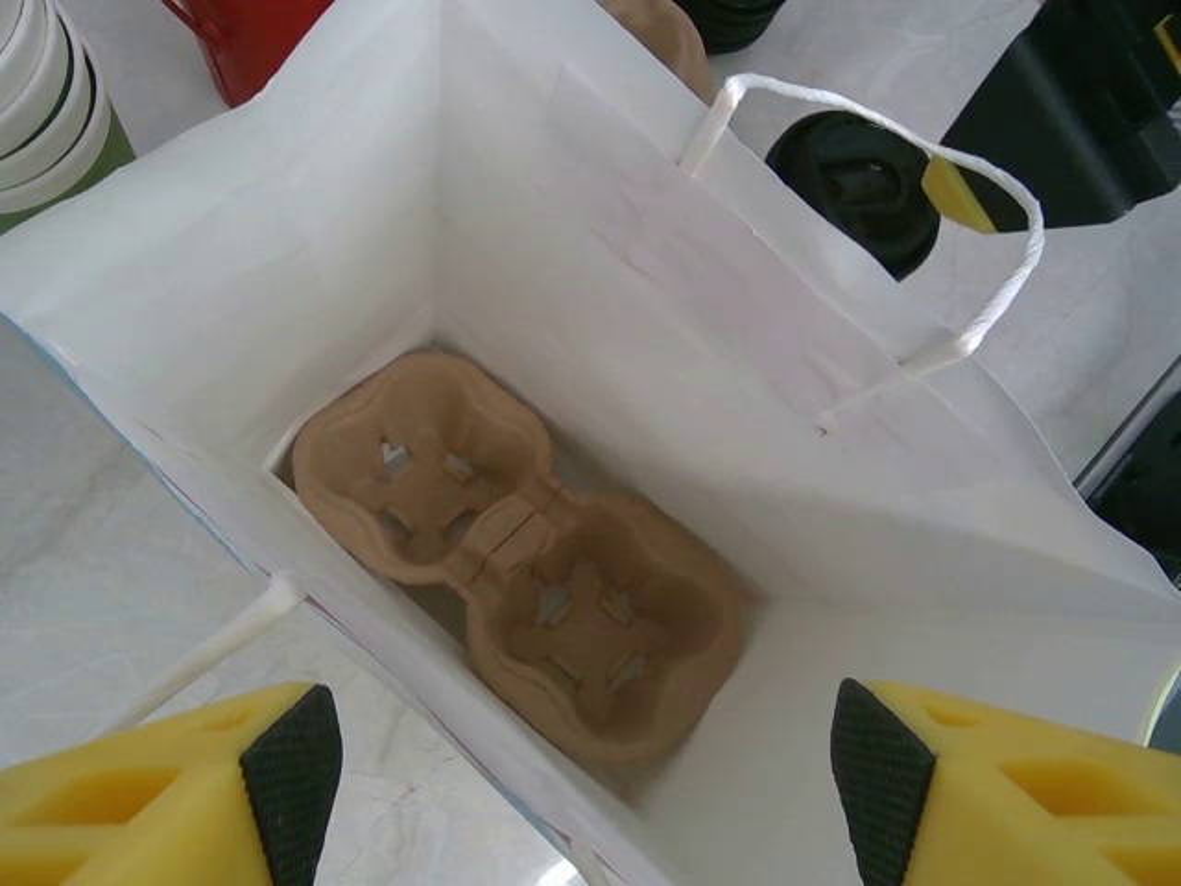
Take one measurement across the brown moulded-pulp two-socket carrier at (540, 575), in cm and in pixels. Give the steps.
Actual span ≈ 21.2 cm
Edges: (327, 407), (705, 704)
Span in the image = √((705 − 327)² + (704 − 407)²) = 481 px
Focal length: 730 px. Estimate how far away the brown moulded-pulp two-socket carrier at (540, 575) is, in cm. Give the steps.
Depth = focal length × actual span / span in the image = 730 × 21.2 / 481 = 32.2 cm
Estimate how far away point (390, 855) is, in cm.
34.2
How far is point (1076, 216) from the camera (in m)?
0.215
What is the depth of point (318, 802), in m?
0.087
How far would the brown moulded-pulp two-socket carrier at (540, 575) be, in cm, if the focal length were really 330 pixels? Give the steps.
Depth = focal length × actual span / span in the image = 330 × 21.2 / 481 = 14.5 cm
